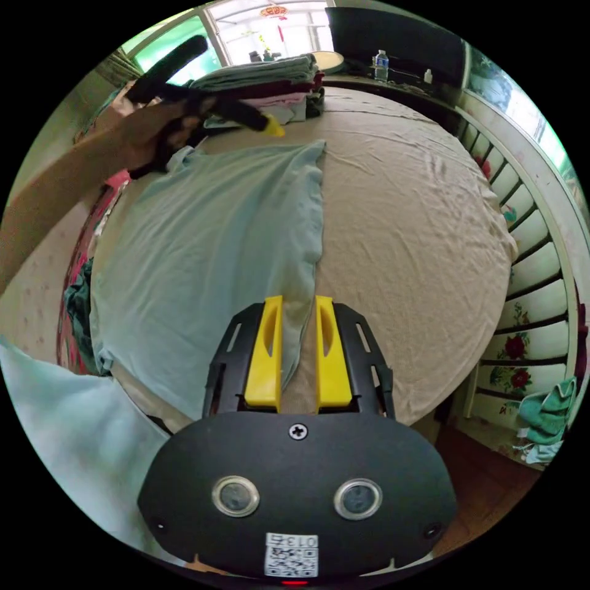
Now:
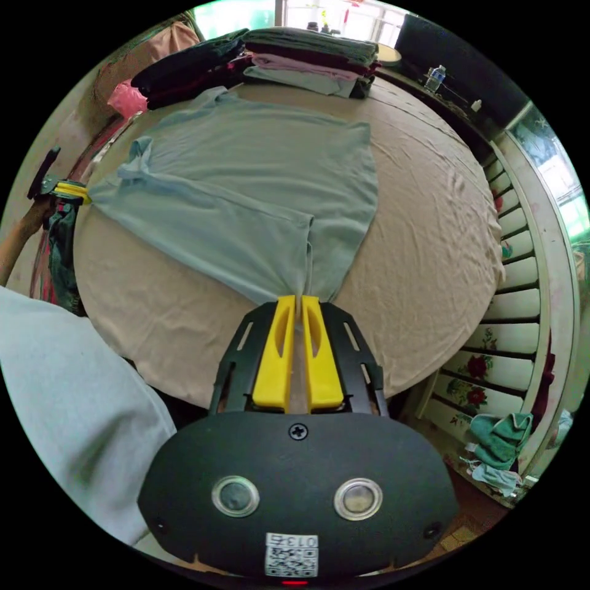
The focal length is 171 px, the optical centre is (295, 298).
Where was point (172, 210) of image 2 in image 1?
[167, 280]
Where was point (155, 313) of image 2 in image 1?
[170, 376]
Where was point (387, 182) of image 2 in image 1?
[362, 196]
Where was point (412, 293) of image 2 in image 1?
[416, 308]
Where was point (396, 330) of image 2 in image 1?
[406, 354]
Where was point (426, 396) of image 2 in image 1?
[470, 393]
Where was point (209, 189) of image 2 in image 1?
[195, 255]
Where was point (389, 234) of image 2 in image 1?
[377, 252]
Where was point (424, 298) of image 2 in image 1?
[432, 308]
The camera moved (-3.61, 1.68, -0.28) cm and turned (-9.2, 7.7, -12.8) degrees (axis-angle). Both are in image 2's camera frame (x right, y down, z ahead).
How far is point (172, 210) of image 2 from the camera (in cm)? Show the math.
Match in image 1: (167, 280)
Lens distortion: too large to triangulate
Estimated depth ≈ 18.2 cm
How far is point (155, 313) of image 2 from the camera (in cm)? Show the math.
Match in image 1: (170, 376)
Lens distortion: too large to triangulate
Estimated depth ≈ 17.0 cm
